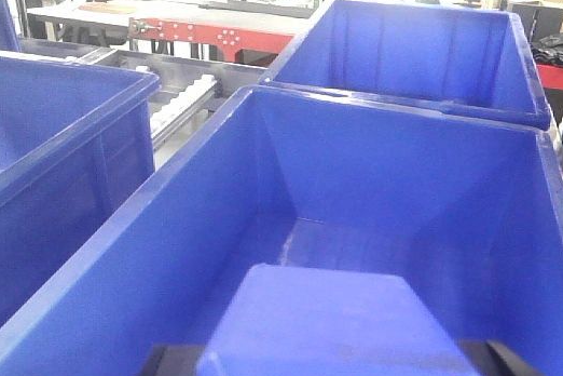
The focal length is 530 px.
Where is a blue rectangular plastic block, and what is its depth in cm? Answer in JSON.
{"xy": [456, 62], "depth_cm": 103.9}
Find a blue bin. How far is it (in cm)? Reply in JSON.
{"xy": [65, 133], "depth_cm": 51.2}
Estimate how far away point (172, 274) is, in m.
0.48
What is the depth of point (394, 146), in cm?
63.4
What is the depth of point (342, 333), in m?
0.08
